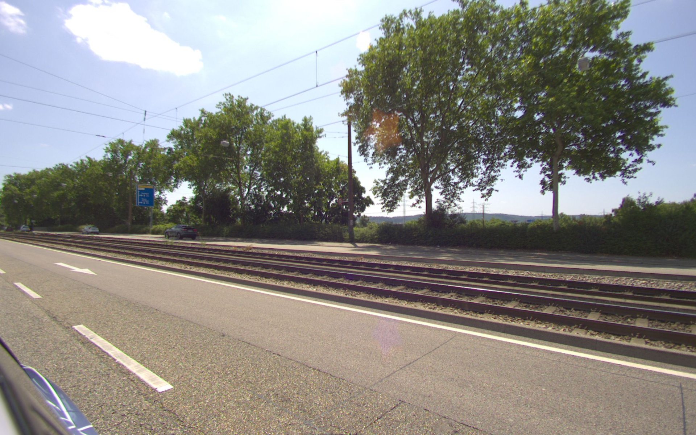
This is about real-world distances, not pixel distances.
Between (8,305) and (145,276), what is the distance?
3.70 meters

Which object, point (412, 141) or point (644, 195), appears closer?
point (644, 195)

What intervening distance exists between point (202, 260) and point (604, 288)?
47.3 feet

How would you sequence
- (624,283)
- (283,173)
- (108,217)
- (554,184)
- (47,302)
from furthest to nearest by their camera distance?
(108,217) → (283,173) → (554,184) → (624,283) → (47,302)

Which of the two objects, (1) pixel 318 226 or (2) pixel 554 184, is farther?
(1) pixel 318 226

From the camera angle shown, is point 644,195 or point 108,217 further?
point 108,217

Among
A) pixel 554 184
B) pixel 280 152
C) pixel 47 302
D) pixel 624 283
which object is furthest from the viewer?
pixel 280 152

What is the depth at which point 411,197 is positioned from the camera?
33594 mm

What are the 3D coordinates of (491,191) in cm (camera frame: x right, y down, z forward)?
(1098, -175, 2663)

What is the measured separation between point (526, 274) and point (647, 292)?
118 inches

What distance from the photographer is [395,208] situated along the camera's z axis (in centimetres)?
3226

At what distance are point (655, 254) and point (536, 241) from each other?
5648 millimetres

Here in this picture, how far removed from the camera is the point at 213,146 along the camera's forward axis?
4086 centimetres

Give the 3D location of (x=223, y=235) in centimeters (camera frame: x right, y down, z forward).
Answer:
(-1451, 222, 4412)

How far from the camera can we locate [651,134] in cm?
1959

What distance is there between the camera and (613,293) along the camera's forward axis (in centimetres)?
869

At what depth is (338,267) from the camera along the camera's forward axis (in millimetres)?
12801

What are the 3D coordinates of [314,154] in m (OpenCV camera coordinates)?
(-2.94, -6.16, 37.21)

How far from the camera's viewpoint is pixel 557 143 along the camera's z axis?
23.0 m

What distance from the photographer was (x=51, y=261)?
50.9 ft

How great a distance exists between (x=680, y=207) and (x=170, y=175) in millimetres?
50793

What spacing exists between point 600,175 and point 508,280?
66.1ft

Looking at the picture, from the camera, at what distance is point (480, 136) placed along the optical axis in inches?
1047
